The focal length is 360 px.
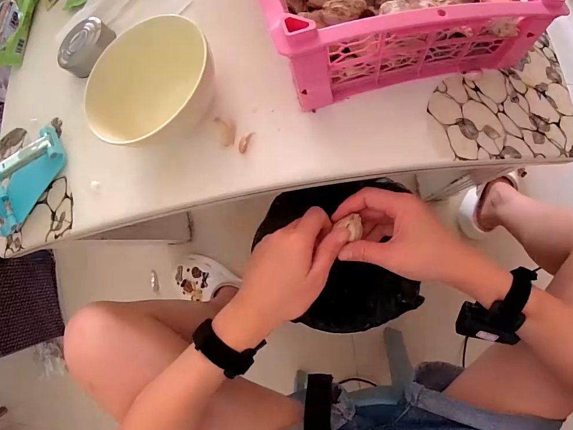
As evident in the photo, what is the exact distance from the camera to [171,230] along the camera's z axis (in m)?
0.793

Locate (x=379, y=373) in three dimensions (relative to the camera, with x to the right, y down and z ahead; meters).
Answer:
(0.203, 0.349, 0.716)

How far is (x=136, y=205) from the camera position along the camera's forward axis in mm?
323

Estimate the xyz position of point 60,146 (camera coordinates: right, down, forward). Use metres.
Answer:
(-0.257, -0.088, 0.341)

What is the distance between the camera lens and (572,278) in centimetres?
29.7

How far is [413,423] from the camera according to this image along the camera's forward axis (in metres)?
0.362

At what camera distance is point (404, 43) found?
9.48 inches

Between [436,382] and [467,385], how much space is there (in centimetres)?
6.0

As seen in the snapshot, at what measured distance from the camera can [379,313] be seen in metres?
0.470

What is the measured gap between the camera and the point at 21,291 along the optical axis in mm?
734

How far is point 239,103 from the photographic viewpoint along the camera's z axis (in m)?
0.315

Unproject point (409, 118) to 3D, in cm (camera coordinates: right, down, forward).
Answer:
(10.3, -8.7, 28.9)

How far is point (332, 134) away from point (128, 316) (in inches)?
12.17

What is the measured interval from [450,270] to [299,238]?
135mm

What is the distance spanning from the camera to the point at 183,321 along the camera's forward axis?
42.1 cm

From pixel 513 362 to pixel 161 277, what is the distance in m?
0.752
